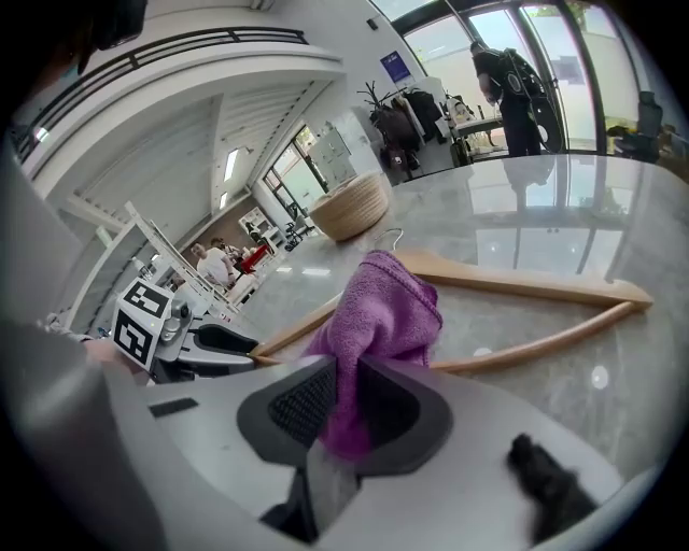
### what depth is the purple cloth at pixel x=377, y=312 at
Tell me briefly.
Roughly 101 mm from the viewpoint.

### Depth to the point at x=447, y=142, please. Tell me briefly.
Its depth is about 1769 mm.

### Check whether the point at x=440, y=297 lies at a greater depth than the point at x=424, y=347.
yep

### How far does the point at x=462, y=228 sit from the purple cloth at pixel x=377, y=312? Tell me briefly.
They're about 179 mm apart.

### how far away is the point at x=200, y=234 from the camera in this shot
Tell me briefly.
Roughly 4024 mm from the viewpoint.

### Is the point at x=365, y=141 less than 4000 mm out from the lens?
yep

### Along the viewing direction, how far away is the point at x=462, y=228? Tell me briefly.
Depth: 186 mm.

